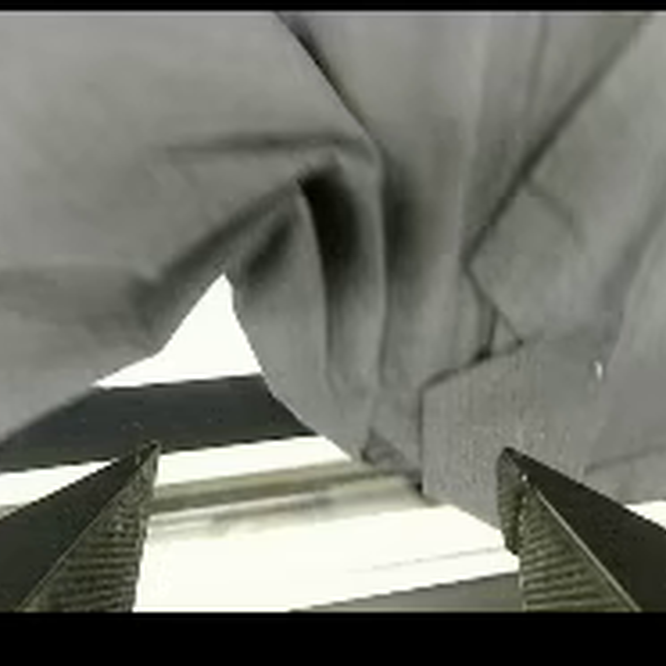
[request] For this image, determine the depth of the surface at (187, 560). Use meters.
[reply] 0.361 m, roughly.
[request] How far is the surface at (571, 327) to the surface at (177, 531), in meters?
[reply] Around 0.179 m, point to point.
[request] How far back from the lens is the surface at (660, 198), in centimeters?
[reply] 32.1 cm, roughly.
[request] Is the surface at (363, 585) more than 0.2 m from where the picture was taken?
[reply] yes
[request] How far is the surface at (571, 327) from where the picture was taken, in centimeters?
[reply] The depth is 33.6 cm.
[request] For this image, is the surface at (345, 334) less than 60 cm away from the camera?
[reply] yes
